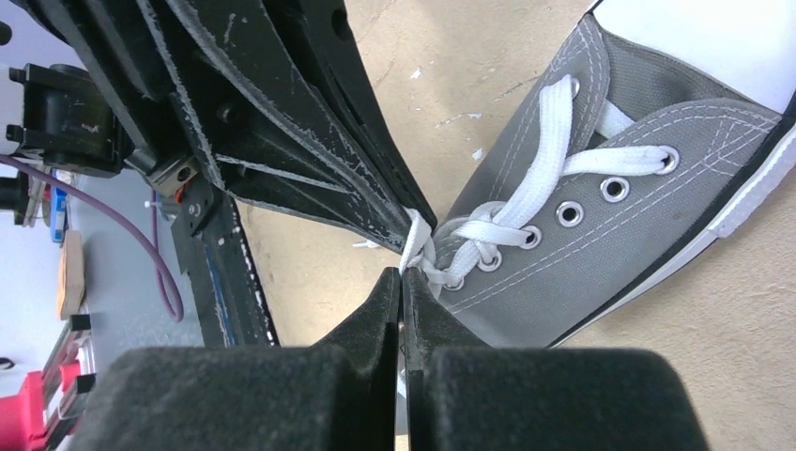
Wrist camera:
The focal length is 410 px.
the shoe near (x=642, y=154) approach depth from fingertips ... 0.02 meters.
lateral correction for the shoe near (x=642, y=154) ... Right.
